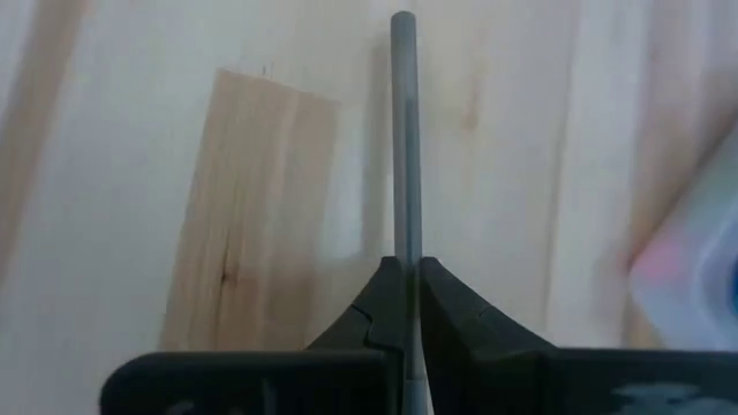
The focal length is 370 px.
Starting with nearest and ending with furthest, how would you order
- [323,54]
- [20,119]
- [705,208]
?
[20,119]
[323,54]
[705,208]

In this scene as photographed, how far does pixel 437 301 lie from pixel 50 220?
0.095m

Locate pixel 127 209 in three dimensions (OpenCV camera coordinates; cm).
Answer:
(-6.4, 0.0, 9.7)

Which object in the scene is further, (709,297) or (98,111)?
(709,297)

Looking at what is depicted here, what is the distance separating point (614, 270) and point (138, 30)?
194 millimetres

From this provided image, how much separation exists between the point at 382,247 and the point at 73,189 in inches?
3.37

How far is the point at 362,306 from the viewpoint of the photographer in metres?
0.075

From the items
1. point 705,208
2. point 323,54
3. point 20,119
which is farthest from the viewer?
point 705,208

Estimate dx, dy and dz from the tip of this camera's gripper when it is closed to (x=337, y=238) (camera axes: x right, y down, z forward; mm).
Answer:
(-21, -10, 8)

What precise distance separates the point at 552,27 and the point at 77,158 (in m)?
0.176

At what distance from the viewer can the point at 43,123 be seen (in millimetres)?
92

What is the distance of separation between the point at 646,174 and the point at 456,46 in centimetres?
11.2

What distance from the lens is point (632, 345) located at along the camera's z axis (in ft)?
0.532

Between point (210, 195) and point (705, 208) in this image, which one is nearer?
point (210, 195)

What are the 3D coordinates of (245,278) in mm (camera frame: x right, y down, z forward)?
(-36, 19, 107)

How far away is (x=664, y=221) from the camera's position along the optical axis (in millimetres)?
174

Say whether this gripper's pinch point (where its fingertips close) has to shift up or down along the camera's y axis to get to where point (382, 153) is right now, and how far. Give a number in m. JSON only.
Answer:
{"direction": "up", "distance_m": 0.037}

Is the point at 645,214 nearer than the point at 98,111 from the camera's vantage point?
No

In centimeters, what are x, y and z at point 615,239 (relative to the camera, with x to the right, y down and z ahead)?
(10.7, 1.3, 16.2)

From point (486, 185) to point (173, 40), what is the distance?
0.111m

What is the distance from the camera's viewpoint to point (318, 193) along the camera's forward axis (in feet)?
0.381

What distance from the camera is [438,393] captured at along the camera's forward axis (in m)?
0.075

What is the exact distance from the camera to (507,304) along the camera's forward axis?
140 mm

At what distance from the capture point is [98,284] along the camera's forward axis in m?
0.094

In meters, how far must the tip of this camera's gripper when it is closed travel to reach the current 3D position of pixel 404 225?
0.018

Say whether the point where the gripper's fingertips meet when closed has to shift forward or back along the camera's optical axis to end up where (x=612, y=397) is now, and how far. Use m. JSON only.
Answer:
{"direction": "back", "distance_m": 0.073}

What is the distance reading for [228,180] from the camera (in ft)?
0.350
